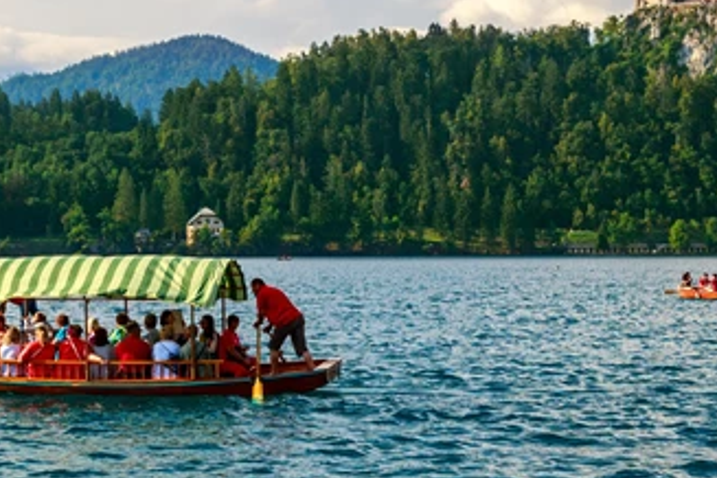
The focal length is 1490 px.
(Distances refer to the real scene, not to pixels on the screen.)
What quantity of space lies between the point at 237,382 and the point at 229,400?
565 millimetres

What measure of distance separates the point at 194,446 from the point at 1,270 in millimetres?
15322

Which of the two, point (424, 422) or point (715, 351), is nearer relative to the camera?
point (424, 422)

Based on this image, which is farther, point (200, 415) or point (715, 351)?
point (715, 351)

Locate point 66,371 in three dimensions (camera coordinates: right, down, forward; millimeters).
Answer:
(-8540, 3885, 43727)

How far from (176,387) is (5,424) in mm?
5735

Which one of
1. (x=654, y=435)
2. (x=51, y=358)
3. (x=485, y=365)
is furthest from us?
(x=485, y=365)

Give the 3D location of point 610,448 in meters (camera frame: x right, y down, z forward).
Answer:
(5.71, 4.74, 33.92)

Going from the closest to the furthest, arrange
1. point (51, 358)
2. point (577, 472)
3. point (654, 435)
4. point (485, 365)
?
point (577, 472) → point (654, 435) → point (51, 358) → point (485, 365)

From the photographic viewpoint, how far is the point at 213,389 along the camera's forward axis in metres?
43.1

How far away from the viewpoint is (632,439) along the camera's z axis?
35299mm

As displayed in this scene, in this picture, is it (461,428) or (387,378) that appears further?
(387,378)

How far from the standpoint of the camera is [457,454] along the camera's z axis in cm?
3312

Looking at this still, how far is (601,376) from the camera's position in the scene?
167 ft

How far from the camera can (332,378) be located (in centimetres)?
4644

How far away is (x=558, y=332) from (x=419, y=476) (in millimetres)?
45486

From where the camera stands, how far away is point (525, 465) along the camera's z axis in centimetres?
3153

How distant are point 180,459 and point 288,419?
6.97 metres

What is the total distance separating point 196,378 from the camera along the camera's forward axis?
43378 mm

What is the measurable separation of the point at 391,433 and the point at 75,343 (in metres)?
11.7

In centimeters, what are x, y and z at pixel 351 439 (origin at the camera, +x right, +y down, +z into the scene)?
(-16, 479, 3570)

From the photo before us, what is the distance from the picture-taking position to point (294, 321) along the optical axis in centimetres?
4492

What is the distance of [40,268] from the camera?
46908mm
